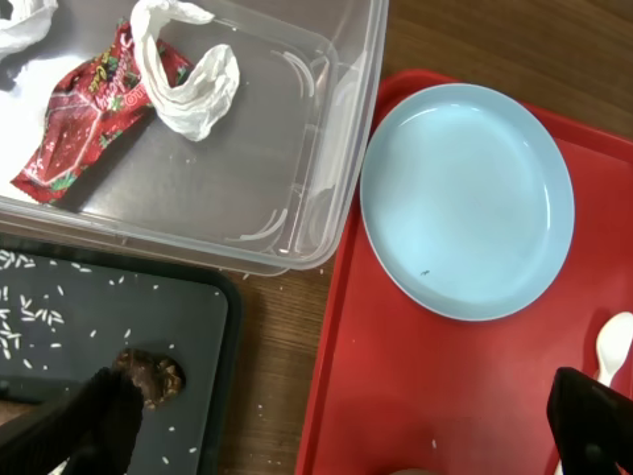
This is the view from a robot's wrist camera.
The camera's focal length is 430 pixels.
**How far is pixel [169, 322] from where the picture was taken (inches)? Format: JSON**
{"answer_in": 11}

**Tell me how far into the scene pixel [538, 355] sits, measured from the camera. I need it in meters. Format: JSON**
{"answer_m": 0.34}

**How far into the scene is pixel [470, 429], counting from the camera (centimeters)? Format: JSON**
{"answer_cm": 32}

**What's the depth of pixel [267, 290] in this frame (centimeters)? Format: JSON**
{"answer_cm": 31}

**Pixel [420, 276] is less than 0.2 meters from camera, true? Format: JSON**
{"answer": false}

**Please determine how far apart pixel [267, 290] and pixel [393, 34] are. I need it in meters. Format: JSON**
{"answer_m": 0.23}

